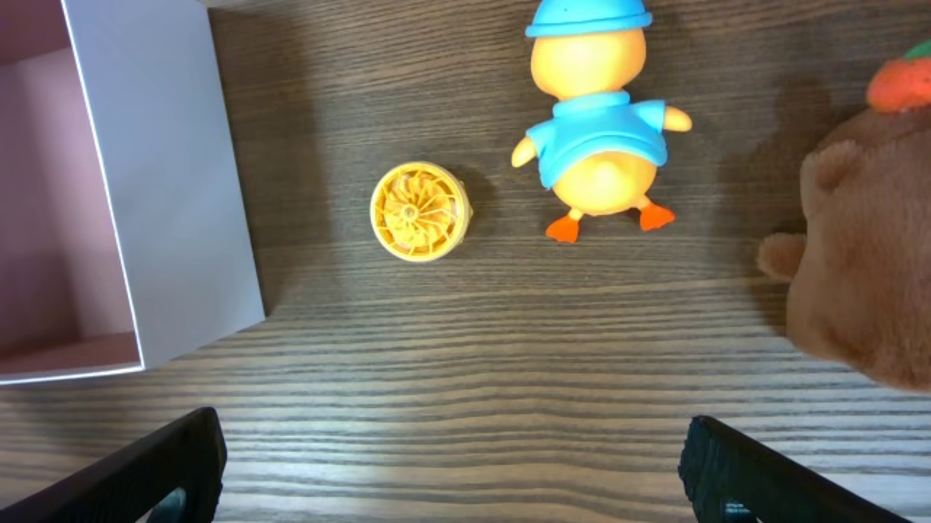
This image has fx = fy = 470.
Always grabbing the rightmost remaining item in view, which of the duck or the yellow toy wheel gets picked second?
A) the duck B) the yellow toy wheel
B)
Does nudging the yellow toy wheel toward the right edge of the picture mean closing in on the duck sideways?
A) yes B) no
A)
